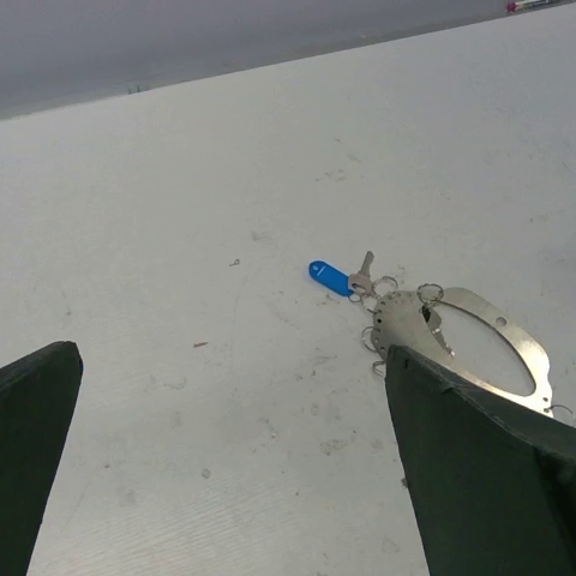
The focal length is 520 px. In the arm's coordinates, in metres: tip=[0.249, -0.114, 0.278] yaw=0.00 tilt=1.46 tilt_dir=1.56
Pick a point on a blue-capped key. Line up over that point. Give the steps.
Blue-capped key: pixel (324, 273)
Spot straight below the gripper: (235, 518)
Offset right in the picture: about 0.080 m
Offset up in the picture: about 0.215 m
Picture right, in the arm's axes = (cos(yaw), sin(yaw)) = (cos(0.00), sin(0.00)) = (1.000, 0.000)
Picture up, in the arm's axes = (-sin(yaw), cos(yaw)) = (0.000, 1.000)
Move = offset right * picture right + offset up * picture up = 0.080 * (1.000, 0.000) + 0.215 * (0.000, 1.000) = (0.080, 0.215) m
Target = tip + move = (0.249, -0.114) + (0.080, 0.215) = (0.329, 0.101) m
Distance to move = sqrt(0.080^2 + 0.215^2) = 0.229 m
Already lined up (within 0.02 m)? 0.229 >= 0.02, so no
